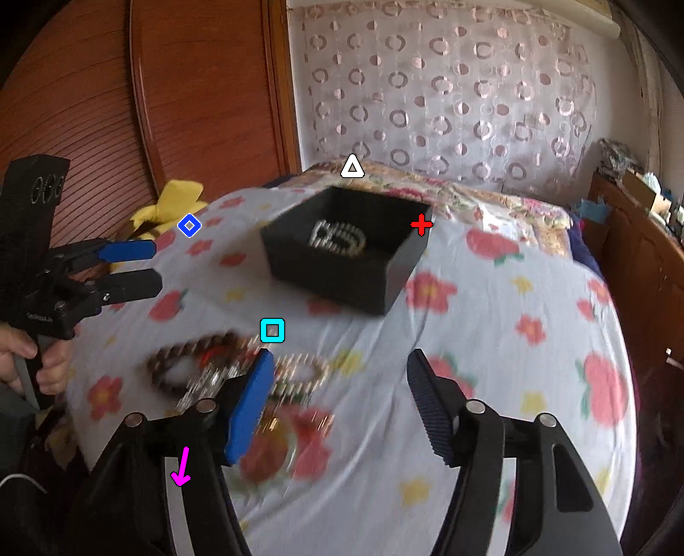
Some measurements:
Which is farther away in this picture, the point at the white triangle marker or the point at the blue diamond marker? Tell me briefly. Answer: The point at the white triangle marker, by depth.
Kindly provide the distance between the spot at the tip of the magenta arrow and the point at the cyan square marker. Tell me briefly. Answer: approx 147 millimetres
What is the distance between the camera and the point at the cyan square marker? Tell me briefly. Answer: I'd estimate 216 millimetres.
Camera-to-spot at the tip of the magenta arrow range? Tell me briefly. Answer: Looks like 114 millimetres.
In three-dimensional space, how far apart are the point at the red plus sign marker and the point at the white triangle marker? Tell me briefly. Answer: Approximately 1208 millimetres.
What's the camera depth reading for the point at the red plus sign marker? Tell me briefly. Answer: Close to 230 millimetres.
